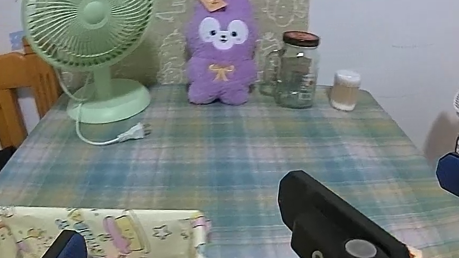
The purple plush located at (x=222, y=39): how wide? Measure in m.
0.126 metres
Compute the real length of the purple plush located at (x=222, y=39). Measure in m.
0.180 metres
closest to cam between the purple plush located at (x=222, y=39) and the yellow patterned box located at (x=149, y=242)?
the yellow patterned box
